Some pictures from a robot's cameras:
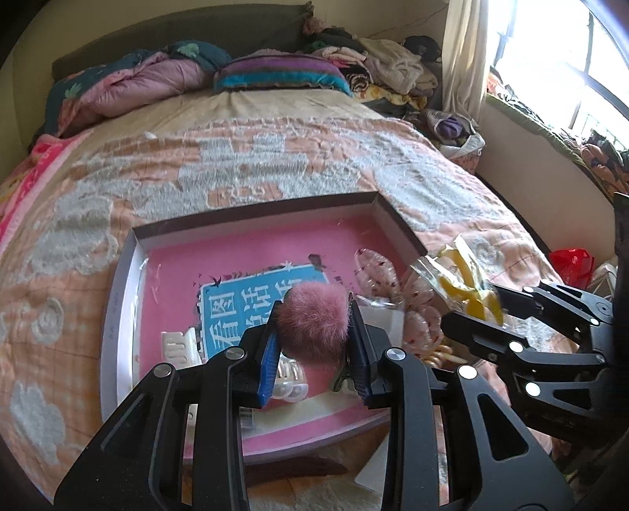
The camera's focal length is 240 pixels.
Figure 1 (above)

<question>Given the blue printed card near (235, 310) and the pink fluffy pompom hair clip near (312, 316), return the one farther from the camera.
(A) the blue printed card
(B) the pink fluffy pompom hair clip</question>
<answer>(A)</answer>
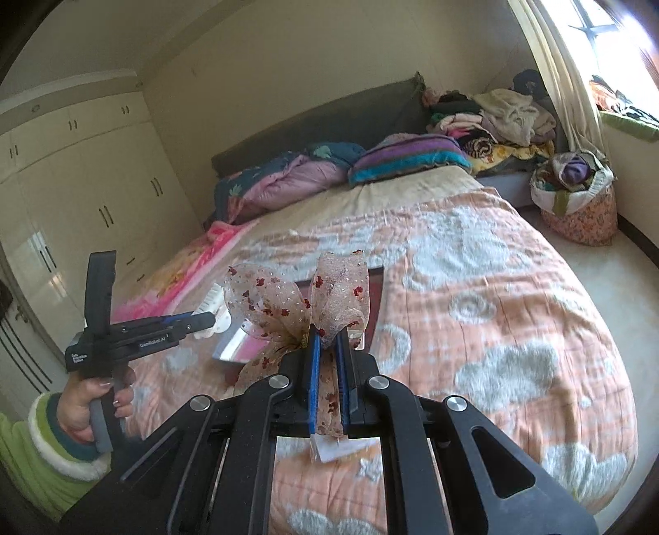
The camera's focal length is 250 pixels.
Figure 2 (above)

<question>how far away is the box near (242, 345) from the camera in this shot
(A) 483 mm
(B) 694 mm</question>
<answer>(A)</answer>
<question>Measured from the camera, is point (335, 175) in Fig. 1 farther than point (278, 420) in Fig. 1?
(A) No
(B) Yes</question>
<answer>(B)</answer>
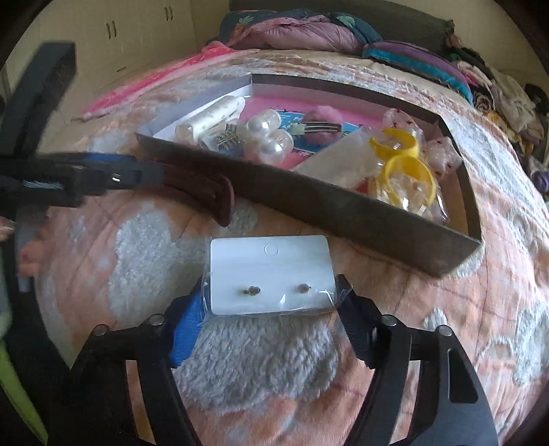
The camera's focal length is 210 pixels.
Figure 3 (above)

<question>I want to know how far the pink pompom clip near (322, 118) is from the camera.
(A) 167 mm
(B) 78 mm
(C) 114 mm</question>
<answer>(A)</answer>
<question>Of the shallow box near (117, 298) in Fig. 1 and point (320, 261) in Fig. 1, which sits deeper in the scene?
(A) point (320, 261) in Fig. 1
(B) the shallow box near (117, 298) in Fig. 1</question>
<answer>(A)</answer>
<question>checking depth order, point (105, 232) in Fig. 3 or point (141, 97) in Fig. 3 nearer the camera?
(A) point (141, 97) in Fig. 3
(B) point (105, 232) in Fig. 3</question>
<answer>(B)</answer>
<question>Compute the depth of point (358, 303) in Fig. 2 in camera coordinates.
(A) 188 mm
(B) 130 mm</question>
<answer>(B)</answer>
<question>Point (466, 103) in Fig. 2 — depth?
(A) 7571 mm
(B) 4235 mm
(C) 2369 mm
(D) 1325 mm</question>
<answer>(D)</answer>
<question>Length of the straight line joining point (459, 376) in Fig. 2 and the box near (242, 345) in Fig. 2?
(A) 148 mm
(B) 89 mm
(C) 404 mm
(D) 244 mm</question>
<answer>(C)</answer>
